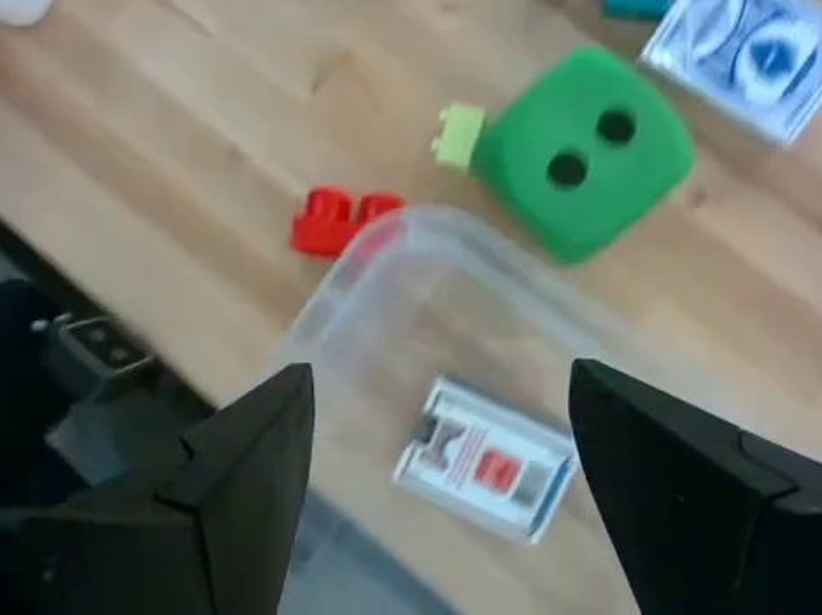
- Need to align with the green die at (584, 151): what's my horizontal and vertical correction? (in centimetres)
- Right 7.0 cm, up 2.7 cm
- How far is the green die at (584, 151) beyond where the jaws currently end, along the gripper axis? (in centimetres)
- Approximately 16.2 cm
